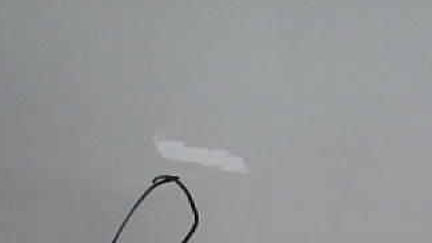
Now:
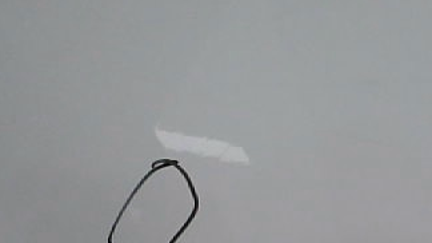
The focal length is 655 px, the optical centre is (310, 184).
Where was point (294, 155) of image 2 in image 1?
[293, 167]
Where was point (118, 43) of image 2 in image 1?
[118, 55]
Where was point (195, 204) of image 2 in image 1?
[195, 219]
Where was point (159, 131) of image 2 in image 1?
[159, 142]
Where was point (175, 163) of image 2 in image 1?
[175, 179]
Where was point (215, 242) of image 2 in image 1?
out of view
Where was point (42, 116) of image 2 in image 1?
[42, 127]
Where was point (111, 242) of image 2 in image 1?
out of view
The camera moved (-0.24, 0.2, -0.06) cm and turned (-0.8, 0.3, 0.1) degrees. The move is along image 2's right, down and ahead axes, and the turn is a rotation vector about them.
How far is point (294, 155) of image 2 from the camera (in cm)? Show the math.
Same point in image 1: (293, 167)
Lens distortion: small
Corrected for the turn = (293, 167) rotated by (0.8, -0.3, -0.1) degrees = (290, 158)
Shift in x = 290 - 294 = -4 px, too small to triangulate
Depth: about 43.0 cm
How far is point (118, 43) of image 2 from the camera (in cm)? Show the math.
Same point in image 1: (118, 55)
Lens distortion: small
Corrected for the turn = (118, 55) rotated by (0.8, -0.3, -0.1) degrees = (113, 46)
Shift in x = 113 - 118 = -5 px, too small to triangulate
Depth: about 48.6 cm
